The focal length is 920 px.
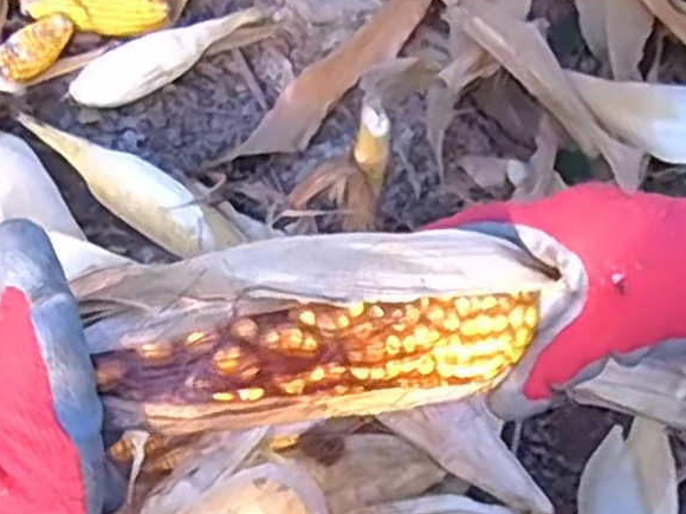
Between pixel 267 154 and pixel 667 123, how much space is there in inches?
15.69

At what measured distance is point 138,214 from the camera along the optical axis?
889 mm

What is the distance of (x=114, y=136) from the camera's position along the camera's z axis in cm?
101.2

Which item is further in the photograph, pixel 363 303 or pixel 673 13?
pixel 673 13

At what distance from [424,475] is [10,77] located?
24.69 inches

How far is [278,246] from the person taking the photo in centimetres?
30.9

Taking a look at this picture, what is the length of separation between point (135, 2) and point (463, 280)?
84.1cm

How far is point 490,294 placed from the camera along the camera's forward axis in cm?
36.7

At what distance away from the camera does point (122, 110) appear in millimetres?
1034

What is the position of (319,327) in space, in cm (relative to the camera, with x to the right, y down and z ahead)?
(-0.8, 2.3, 29.7)

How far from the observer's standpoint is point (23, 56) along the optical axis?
1.01 metres

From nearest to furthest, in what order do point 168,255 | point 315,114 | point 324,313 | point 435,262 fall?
point 324,313 → point 435,262 → point 168,255 → point 315,114

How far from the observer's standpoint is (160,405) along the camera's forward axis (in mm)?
261

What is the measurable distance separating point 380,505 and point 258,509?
0.333ft

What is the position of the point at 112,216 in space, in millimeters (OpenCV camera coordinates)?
(-235, -41, 928)

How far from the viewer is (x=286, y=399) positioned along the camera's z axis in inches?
11.58

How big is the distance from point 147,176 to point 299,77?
23.7 centimetres

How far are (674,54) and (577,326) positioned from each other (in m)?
0.67

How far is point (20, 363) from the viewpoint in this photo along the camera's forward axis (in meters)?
0.23

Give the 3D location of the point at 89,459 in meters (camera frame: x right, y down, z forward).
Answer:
(-0.065, 0.052, 0.233)

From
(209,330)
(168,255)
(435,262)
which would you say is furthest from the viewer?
(168,255)

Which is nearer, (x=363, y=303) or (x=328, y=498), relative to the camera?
(x=363, y=303)

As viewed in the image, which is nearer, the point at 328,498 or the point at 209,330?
the point at 209,330
